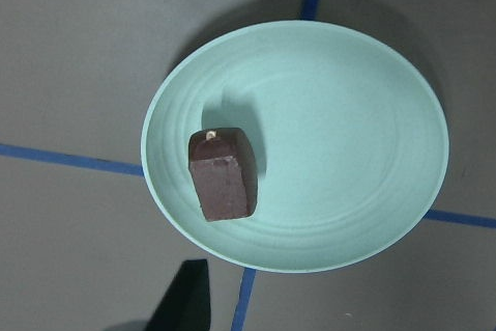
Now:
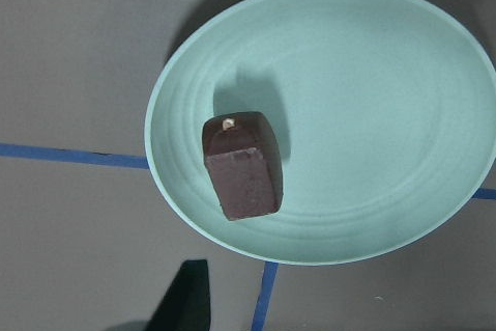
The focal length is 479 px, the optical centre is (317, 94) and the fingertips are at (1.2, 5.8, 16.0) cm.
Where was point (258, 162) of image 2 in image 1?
[234, 169]
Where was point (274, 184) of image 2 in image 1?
[248, 190]
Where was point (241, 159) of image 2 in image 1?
[220, 165]
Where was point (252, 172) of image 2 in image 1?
[228, 178]
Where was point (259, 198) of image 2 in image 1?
[234, 202]
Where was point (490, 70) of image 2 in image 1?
[433, 101]
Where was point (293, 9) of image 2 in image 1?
[271, 43]
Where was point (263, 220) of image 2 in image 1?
[240, 228]
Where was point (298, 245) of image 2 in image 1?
[272, 253]
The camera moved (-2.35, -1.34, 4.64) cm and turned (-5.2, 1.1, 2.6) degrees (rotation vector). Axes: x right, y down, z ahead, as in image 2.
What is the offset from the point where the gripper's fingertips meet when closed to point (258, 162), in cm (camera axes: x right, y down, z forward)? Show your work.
Match in image 1: (234, 169)
Lens distortion: small
Without the rotation = (234, 169) rotated by (5.2, -1.1, -2.6) degrees = (228, 129)
Shift in y = 129 - 162 = -33 px
Pixels from centre = 129 - 94 = 35 px
Depth = (focal length · move down - pixels from centre · move ahead) / shift = (479 · (-1.34) - 35 · 4.64) / (-33) = (-641.86 - 162.4) / (-33) = -804.26 / (-33) = 24.4 cm
Right of the camera = (x - centre x) · depth / focal length = (258 - 317) · 24.4 / 479 = -3.0 cm
Down from the camera = (y - centre y) · depth / focal length = (162 - 94) · 24.4 / 479 = 3.5 cm
From the fingertips = (right, down, depth) - fingertips = (-3.0, 3.5, 24.4) - (1.2, 5.8, 16.0) = (-4.2, -2.3, 8.4) cm
Would closing now pinch that exact spot? no
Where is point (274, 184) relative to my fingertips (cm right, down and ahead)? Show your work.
Match in image 1: (248, 190)
Lens distortion: small
Without the rotation = (248, 190) rotated by (5.2, -1.1, -2.6) degrees = (243, 149)
Shift in y = 149 - 184 = -35 px
Pixels from centre = 149 - 94 = 55 px
Depth = (focal length · move down - pixels from centre · move ahead) / shift = (479 · (-1.34) - 55 · 4.64) / (-35) = (-641.86 - 255.2) / (-35) = -897.06 / (-35) = 25.6 cm
Right of the camera = (x - centre x) · depth / focal length = (274 - 317) · 25.6 / 479 = -2.3 cm
Down from the camera = (y - centre y) · depth / focal length = (184 - 94) · 25.6 / 479 = 4.8 cm
From the fingertips = (right, down, depth) - fingertips = (-2.3, 4.8, 25.6) - (1.2, 5.8, 16.0) = (-3.5, -1.0, 9.6) cm
Would closing now pinch that exact spot? no
